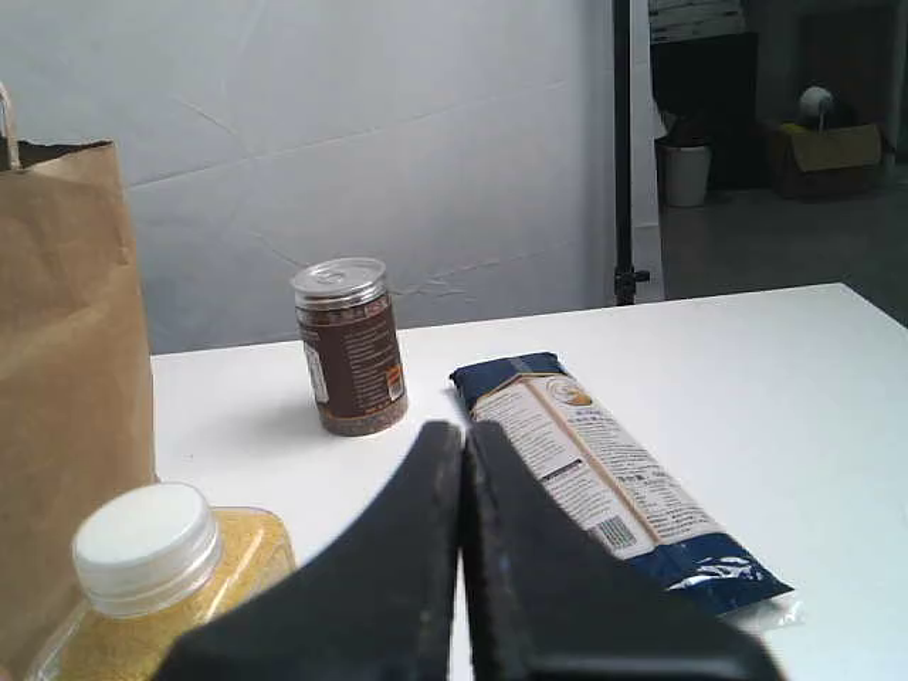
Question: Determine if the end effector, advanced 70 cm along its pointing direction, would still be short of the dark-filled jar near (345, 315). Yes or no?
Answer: No

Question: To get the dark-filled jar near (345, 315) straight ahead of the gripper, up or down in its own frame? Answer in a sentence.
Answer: In the tool frame, pointing straight at the dark-filled jar near (345, 315) requires the gripper to move down.

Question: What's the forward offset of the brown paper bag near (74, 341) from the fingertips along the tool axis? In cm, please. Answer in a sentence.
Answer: Only counting the approach direction, the brown paper bag near (74, 341) is forward of the fingertip plane by 20.6 cm.

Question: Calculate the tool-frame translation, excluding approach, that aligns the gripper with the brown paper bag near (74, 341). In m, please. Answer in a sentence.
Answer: The in-plane displacement from the gripper axis to the brown paper bag near (74, 341) amounts to 0.176 m left and 0.055 m down.

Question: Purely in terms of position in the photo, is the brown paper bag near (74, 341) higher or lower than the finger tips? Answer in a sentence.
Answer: In the photo, the brown paper bag near (74, 341) appears higher than the finger tips.

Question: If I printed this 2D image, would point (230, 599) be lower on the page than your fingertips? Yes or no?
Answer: Yes.

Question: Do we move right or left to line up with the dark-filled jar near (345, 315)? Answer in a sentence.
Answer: With the gripper as reference, the dark-filled jar near (345, 315) sits to the left.

